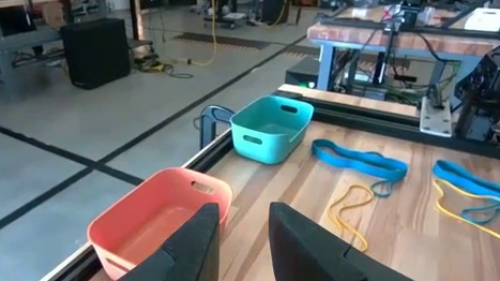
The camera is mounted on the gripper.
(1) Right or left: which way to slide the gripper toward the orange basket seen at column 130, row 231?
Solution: Hmm, left.
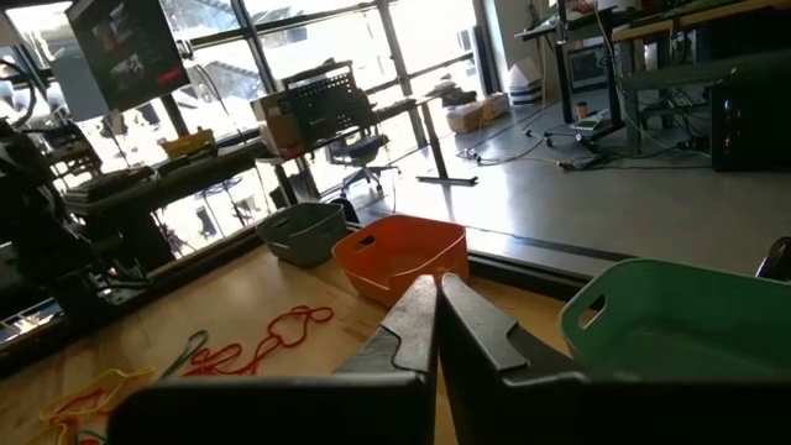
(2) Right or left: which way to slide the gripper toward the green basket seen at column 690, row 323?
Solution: Hmm, right.
